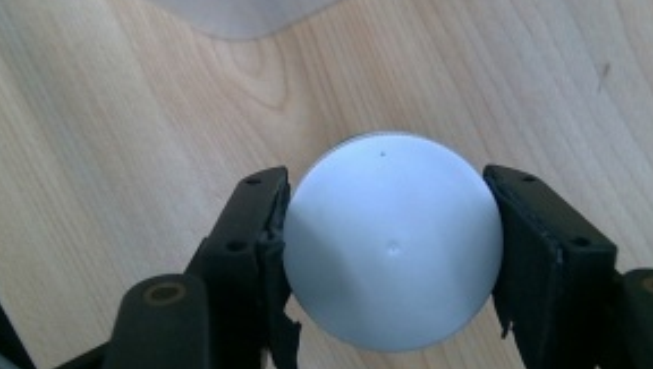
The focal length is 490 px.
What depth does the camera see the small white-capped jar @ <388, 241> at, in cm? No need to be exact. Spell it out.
Nine centimetres
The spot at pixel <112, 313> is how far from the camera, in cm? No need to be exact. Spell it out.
Seventeen centimetres
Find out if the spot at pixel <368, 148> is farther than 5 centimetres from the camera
Yes
